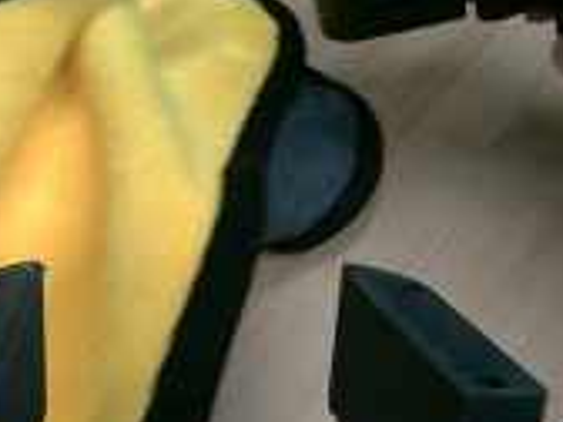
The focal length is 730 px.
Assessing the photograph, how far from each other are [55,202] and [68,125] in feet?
0.087

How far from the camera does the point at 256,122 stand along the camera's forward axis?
23.7 cm

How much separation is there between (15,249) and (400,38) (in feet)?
0.660

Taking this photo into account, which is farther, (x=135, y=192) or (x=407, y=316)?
(x=135, y=192)

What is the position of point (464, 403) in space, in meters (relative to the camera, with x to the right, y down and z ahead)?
(0.018, 0.019, 0.076)

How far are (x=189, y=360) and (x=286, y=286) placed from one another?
0.148 ft

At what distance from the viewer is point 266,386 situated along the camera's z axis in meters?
0.175

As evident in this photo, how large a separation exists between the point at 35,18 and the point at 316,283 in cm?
10.9

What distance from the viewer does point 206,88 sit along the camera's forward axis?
9.44 inches

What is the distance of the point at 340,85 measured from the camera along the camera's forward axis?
10.80 inches

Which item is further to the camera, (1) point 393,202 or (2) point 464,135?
(2) point 464,135

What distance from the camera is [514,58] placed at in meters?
0.334

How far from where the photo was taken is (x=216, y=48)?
0.259 m

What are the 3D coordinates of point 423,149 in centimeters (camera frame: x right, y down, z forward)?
(4.6, -2.0, 26.7)

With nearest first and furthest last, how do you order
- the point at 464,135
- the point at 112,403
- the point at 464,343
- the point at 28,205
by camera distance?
the point at 464,343
the point at 112,403
the point at 28,205
the point at 464,135

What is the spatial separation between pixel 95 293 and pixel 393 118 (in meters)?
0.146

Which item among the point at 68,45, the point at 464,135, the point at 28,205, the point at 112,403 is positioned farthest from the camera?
the point at 464,135

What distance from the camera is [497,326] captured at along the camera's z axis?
0.223 meters

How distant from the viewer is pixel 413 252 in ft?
0.750

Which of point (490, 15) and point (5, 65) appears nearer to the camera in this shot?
point (5, 65)

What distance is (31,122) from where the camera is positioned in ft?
0.610

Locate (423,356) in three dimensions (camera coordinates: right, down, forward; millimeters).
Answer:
(15, 16, 84)

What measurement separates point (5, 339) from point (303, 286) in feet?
0.429
